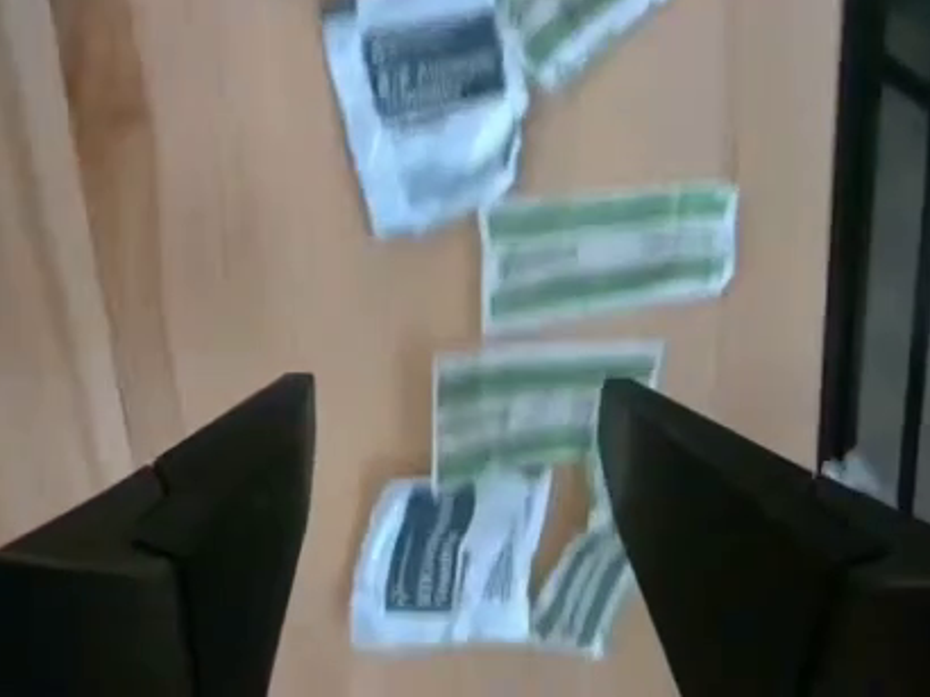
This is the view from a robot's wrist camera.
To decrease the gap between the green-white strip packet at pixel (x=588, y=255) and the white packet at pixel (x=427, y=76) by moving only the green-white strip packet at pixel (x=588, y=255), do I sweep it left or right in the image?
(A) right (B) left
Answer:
B
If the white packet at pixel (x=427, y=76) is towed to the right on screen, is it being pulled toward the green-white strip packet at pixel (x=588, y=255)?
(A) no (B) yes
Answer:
B
